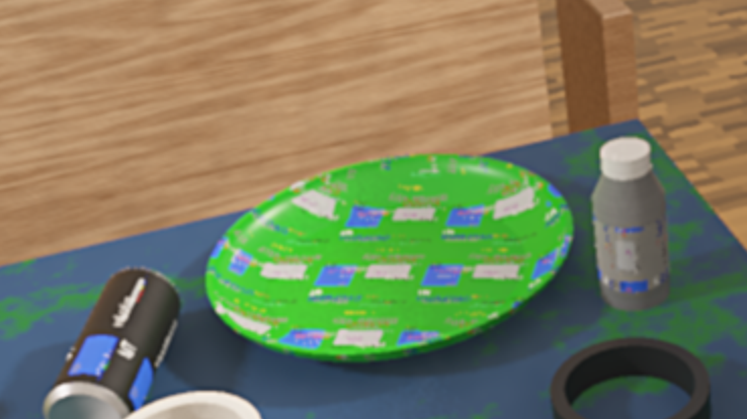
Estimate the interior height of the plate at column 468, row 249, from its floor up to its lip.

24 mm.

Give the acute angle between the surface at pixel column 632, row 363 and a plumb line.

0 degrees.

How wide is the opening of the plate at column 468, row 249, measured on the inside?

248 mm.

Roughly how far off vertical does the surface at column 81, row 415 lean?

0 degrees.

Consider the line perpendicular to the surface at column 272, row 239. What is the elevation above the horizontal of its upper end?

60 degrees.

